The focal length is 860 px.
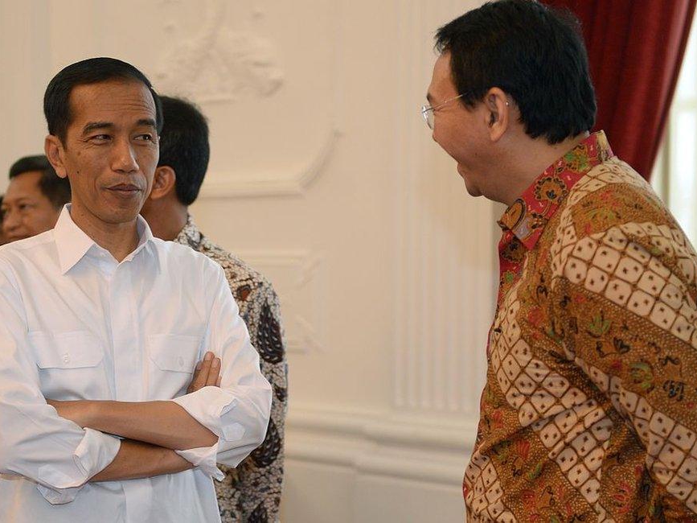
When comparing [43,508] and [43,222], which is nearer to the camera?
[43,508]

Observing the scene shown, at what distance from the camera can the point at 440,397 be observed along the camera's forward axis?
3082 millimetres

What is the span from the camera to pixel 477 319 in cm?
302

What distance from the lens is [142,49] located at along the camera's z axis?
3.77 meters

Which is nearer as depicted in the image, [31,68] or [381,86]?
[381,86]

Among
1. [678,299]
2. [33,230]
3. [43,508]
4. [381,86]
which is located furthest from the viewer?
[381,86]

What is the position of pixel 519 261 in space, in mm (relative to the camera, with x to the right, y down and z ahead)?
(309, 1, 1563)

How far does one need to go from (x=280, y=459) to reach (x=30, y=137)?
8.34ft

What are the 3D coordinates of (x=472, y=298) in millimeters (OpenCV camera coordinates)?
(435, 131, 3038)

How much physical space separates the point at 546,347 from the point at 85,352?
2.76ft

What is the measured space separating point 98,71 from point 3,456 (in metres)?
0.79

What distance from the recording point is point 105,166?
1733mm

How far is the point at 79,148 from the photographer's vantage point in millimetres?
1742

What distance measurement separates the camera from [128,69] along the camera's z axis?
1.80 metres

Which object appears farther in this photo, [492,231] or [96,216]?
[492,231]

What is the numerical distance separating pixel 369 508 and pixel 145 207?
57.7 inches

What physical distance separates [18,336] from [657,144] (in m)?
2.12

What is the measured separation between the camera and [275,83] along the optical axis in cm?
349

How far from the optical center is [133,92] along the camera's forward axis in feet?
5.87

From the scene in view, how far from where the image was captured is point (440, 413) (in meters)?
3.07

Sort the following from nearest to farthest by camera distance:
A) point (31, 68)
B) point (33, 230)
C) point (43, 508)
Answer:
point (43, 508) → point (33, 230) → point (31, 68)

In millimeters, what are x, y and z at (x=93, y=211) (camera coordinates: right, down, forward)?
(-517, -102, 1747)

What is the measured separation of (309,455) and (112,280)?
175 cm
